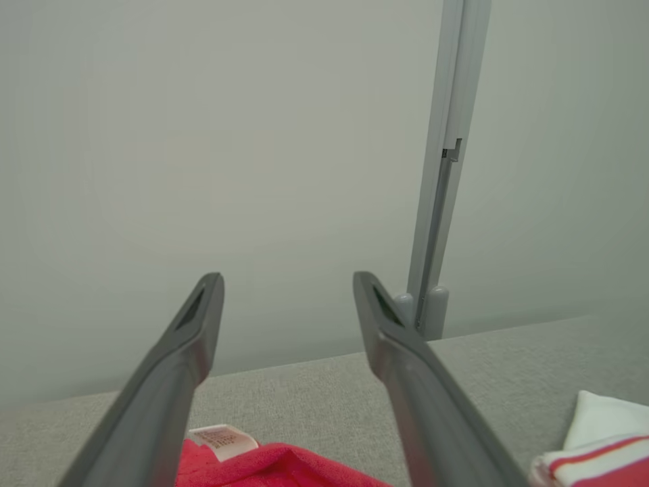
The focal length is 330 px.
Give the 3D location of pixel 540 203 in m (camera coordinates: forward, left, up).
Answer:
(0.544, -0.336, 0.063)

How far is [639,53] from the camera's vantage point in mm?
459

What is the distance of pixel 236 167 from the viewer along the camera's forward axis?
1.301 feet

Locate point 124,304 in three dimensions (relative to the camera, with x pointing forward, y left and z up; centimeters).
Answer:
(43.7, 27.7, -8.5)

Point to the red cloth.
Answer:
(276, 467)

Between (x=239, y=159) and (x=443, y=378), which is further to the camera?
(x=239, y=159)

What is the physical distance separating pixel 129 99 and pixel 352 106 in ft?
0.821

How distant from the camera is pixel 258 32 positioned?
33.5 centimetres

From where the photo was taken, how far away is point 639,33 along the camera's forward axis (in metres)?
0.448

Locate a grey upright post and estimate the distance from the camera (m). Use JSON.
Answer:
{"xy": [439, 202], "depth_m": 0.501}

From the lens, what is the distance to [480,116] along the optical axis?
455 millimetres

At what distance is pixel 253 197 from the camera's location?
419 mm

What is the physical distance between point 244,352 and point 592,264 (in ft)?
2.072

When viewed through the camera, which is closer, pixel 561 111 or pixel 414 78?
pixel 414 78

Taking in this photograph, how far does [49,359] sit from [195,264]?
0.264 meters

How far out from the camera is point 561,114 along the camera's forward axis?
0.481 metres

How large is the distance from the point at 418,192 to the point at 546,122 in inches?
8.05

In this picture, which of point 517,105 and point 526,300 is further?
point 526,300

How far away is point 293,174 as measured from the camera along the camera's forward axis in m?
0.420
